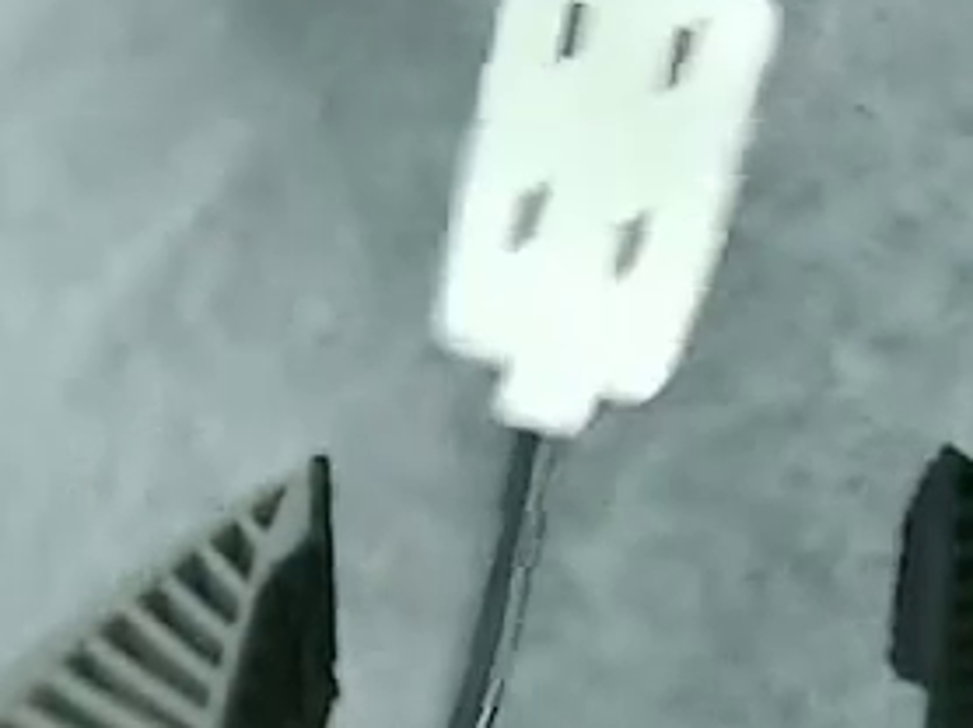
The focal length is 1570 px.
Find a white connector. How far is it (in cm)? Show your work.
Location: (624, 71)
Edge pixels: (463, 164), (725, 228)
Span in pixels = √((725 - 463)² + (228 - 164)²) = 270 px
True span ≈ 3.2 cm
Depth = focal length × true span / span in pixels = 1570 × 3.2 / 270 = 18.6 cm
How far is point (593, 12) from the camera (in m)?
0.182
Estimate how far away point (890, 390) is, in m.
0.200
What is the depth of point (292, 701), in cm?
11.1
